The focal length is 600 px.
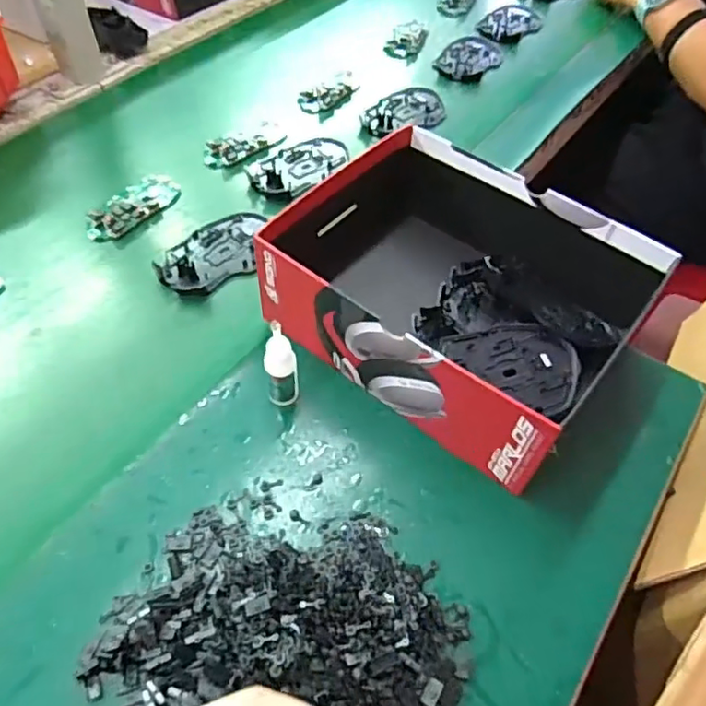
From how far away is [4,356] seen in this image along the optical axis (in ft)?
1.52

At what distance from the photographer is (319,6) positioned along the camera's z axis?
35.14 inches

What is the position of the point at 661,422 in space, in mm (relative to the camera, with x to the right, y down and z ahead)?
(227, 51, 440)

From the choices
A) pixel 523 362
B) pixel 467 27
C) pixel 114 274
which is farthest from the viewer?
pixel 467 27

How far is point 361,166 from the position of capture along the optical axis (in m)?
0.48

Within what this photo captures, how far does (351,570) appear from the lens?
0.36 m

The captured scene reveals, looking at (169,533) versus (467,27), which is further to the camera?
(467,27)

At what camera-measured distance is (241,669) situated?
0.32 metres

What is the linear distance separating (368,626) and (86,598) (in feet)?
0.55

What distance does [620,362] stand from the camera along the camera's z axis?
0.47 m

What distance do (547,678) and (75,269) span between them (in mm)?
475

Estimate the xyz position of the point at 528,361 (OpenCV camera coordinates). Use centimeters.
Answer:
(12.8, 0.6, 43.4)

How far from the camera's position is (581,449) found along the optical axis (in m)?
0.42

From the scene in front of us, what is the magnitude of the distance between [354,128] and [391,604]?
543 millimetres

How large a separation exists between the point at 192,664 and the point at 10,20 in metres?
0.84

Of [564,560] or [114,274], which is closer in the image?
[564,560]

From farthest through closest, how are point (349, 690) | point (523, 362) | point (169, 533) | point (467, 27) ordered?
point (467, 27), point (523, 362), point (169, 533), point (349, 690)

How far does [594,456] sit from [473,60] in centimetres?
56.3

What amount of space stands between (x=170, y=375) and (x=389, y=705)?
0.27 meters

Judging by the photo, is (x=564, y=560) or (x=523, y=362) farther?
(x=523, y=362)

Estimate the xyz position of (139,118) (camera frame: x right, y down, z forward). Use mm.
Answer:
(-252, -277, 704)

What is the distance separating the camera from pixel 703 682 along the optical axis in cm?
30.7

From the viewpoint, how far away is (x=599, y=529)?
38.8 cm
